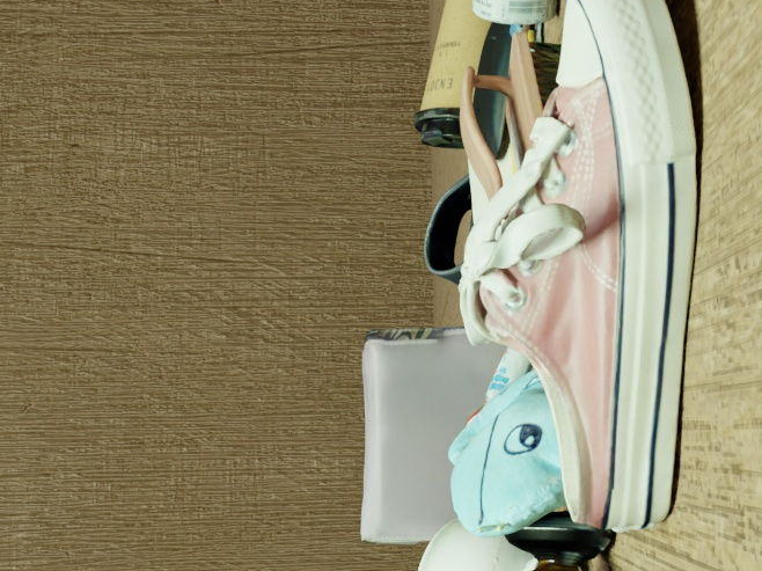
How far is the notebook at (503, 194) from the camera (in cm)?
83.8
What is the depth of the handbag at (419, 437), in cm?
98.5
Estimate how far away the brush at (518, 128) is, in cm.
62.3
